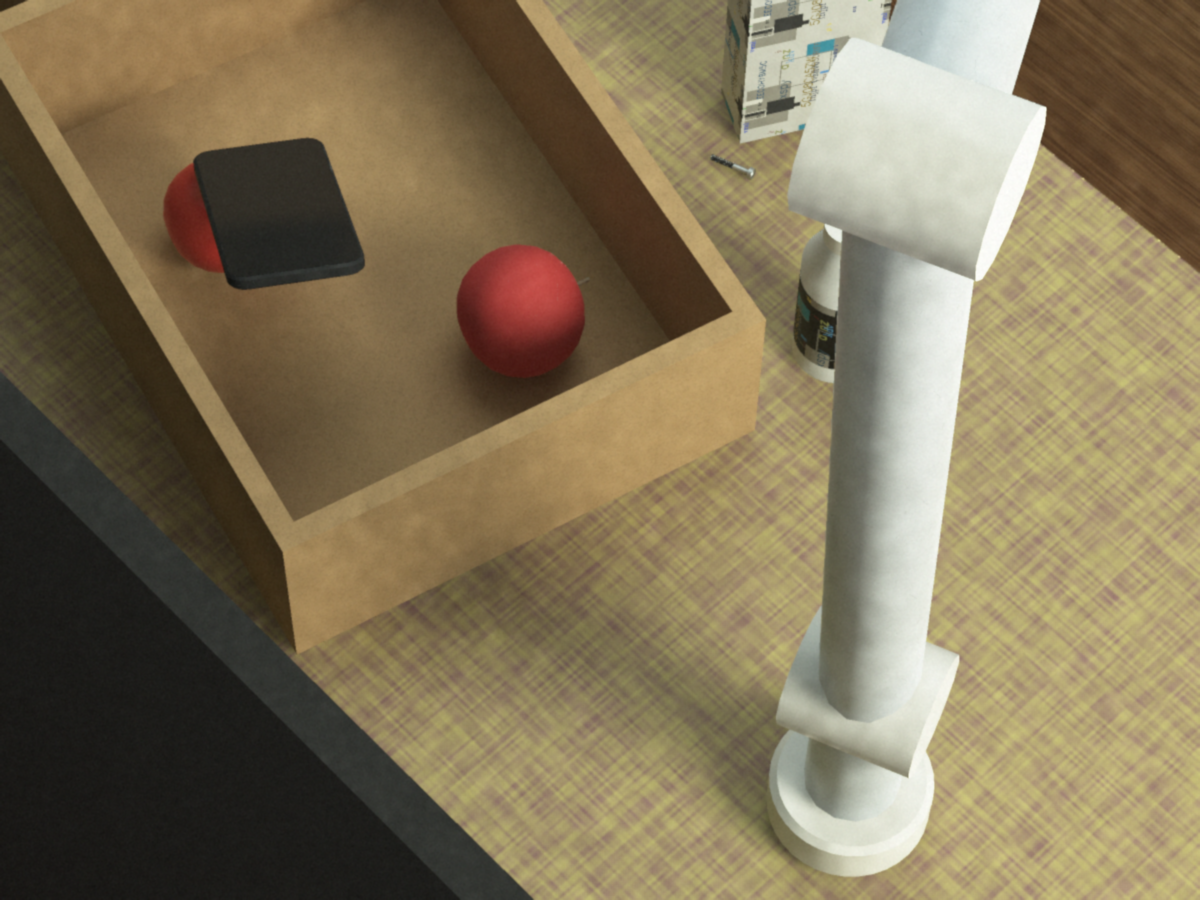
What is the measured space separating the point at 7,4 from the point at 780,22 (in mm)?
732

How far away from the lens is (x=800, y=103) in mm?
2113

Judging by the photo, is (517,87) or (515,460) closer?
(515,460)

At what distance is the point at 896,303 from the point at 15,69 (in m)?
0.835

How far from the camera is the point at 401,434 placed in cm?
202.1

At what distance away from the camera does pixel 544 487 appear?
194.7 centimetres

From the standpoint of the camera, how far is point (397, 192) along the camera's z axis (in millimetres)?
2107

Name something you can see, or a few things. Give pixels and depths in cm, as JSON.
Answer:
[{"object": "phone", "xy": [277, 214], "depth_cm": 196.4}]

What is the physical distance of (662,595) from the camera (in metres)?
1.973

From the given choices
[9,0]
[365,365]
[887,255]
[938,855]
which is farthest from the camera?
[9,0]

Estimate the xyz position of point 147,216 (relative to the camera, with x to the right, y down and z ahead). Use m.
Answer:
(-0.273, -0.141, 2.096)

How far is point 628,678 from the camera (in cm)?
194.6

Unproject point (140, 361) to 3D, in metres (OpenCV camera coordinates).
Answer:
(-0.264, -0.051, 1.995)

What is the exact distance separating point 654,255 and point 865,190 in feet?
2.527

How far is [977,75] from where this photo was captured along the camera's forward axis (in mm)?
1272

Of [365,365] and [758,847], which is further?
[365,365]

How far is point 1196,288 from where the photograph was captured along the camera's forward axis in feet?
6.834

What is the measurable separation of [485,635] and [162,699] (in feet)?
1.679
